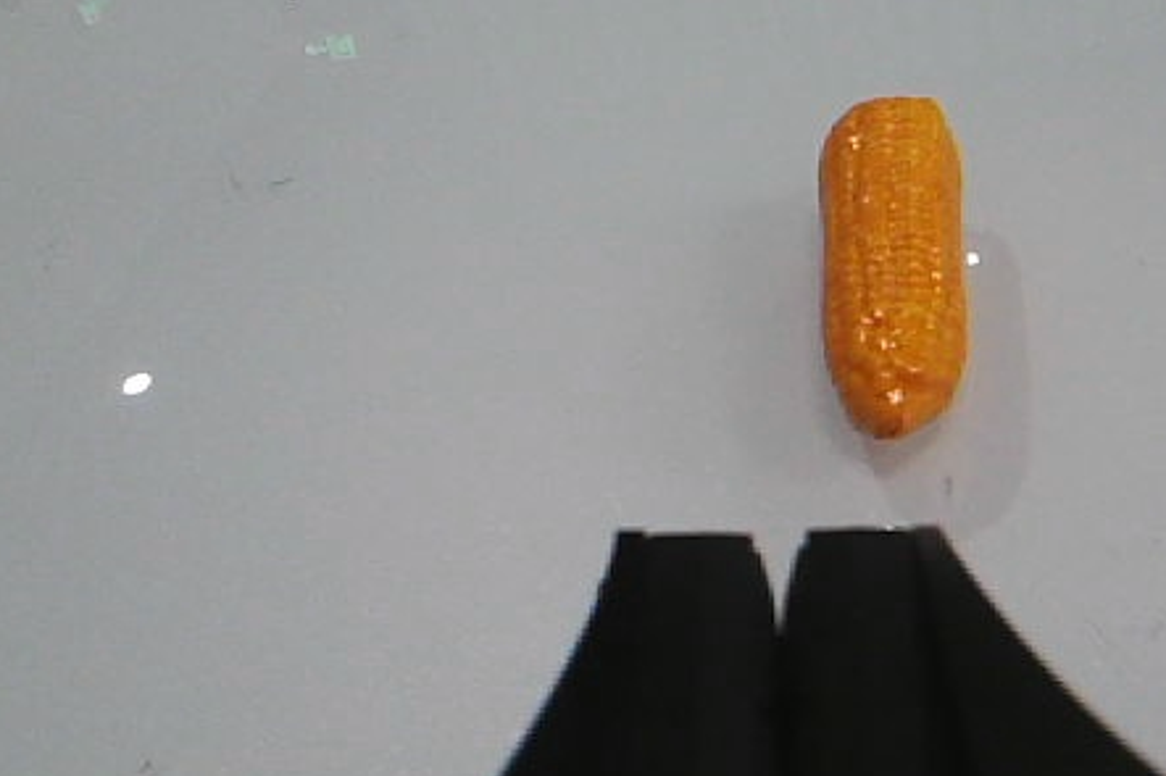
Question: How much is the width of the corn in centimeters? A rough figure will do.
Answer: I'd say 4 cm.

